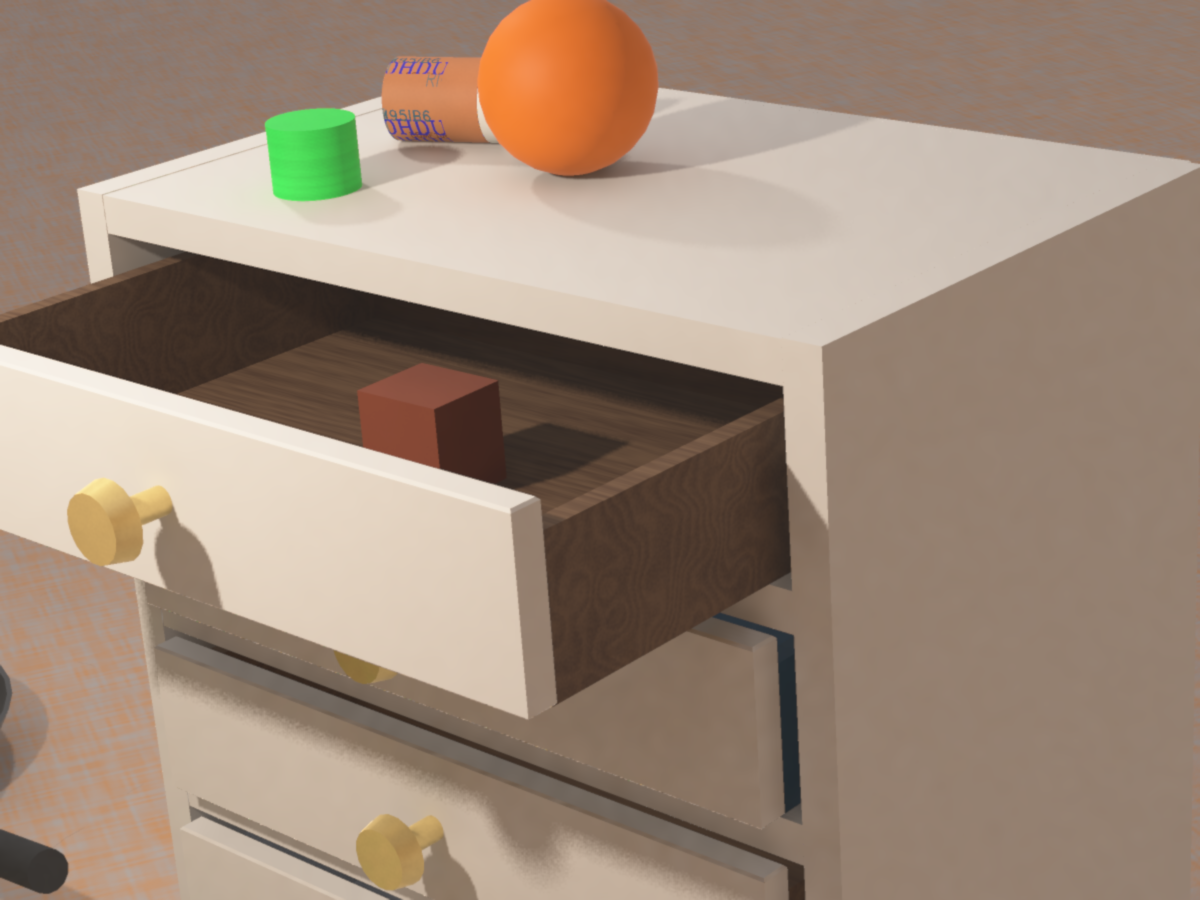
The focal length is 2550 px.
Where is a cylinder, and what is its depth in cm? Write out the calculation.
Pixel: (313, 154)
Endpoints: (269, 159), (358, 149)
Span in pixels = sqrt((358 - 269)^2 + (159 - 149)^2) = 90 px
Actual span ≈ 3.3 cm
Depth = focal length * actual span / span in pixels = 2550 * 3.3 / 90 = 93.5 cm
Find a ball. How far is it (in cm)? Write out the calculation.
Pixel: (568, 84)
Endpoints: (478, 87), (658, 87)
Span in pixels = 658 - 478 = 180 px
Actual span ≈ 6.5 cm
Depth = focal length * actual span / span in pixels = 2550 * 6.5 / 180 = 92.1 cm
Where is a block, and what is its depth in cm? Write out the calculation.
Pixel: (436, 421)
Endpoints: (358, 398), (502, 434)
Span in pixels = sqrt((502 - 358)^2 + (434 - 398)^2) = 148 px
Actual span ≈ 5.1 cm
Depth = focal length * actual span / span in pixels = 2550 * 5.1 / 148 = 87.9 cm
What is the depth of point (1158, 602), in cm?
94.2
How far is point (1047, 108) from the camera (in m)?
2.705
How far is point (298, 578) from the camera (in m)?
0.770
